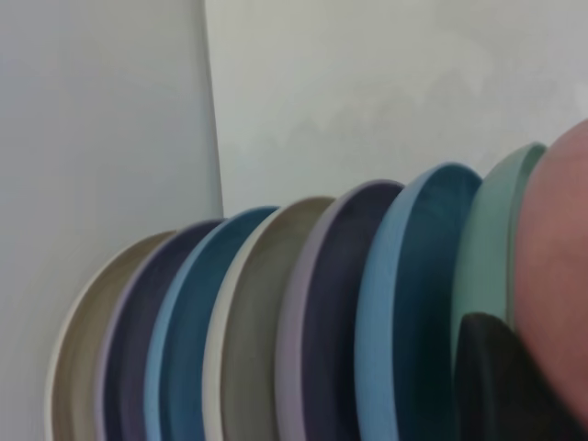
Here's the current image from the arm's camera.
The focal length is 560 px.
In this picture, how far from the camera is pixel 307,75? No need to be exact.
It's 45 centimetres away.
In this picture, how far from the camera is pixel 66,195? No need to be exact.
It's 38 centimetres away.
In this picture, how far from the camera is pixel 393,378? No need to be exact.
It's 19 centimetres away.
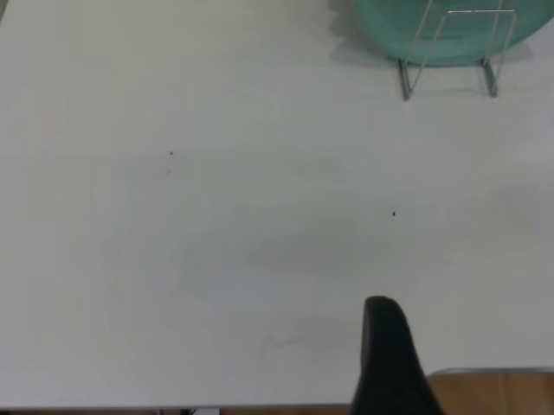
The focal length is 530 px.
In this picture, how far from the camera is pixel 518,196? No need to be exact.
It's 46 centimetres away.
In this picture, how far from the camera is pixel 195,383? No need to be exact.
It's 40 centimetres away.
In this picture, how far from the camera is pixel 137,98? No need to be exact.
It's 53 centimetres away.
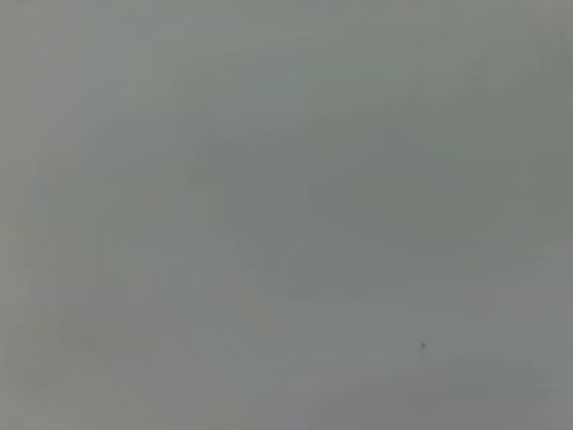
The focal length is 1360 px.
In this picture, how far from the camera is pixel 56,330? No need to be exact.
It's 44 centimetres away.
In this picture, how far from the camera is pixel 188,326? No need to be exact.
It's 44 centimetres away.
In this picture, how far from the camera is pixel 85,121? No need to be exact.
It's 47 centimetres away.
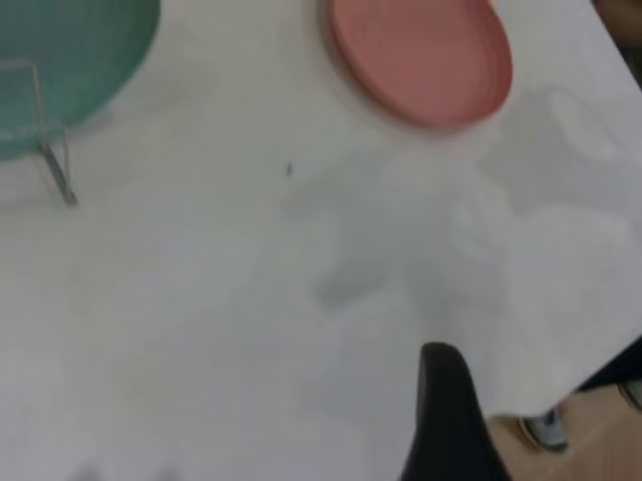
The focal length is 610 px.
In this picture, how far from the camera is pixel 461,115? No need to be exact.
It's 57 centimetres away.
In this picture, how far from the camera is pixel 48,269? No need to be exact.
It's 37 centimetres away.
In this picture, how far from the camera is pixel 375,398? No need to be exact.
It's 44 centimetres away.
